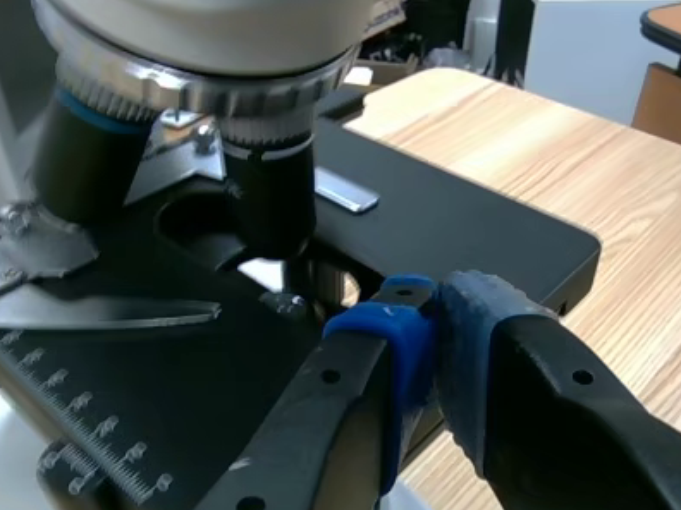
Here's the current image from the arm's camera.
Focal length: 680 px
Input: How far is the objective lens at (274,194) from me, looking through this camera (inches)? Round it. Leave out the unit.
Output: 6
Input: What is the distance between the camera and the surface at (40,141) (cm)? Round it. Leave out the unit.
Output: 16
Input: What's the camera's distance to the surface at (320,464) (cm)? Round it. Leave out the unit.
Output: 8
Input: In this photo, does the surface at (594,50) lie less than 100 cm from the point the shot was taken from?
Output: No.
